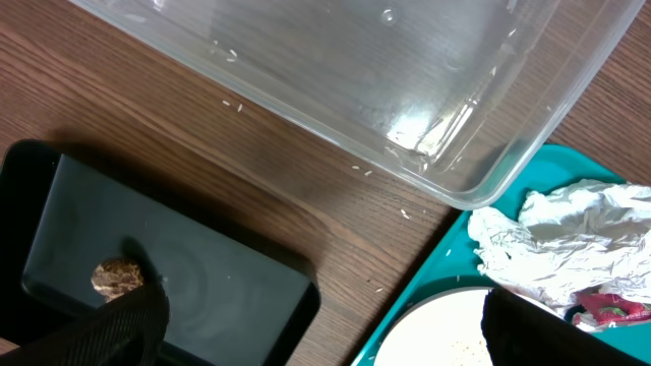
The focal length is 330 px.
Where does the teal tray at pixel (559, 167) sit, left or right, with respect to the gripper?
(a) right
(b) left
(a)
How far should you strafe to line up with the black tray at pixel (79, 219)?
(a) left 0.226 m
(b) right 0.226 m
(a)
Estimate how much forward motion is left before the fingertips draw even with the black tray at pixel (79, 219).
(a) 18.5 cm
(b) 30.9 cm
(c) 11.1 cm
(a)
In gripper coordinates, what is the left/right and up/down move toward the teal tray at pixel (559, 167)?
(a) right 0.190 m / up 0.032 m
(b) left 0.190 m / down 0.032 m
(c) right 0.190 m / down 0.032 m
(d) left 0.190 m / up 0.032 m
(c)
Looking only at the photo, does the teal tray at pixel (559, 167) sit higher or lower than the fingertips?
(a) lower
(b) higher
(b)
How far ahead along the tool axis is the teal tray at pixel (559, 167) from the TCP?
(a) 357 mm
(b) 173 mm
(b)
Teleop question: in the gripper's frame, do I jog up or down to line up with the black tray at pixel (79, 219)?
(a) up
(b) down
(b)
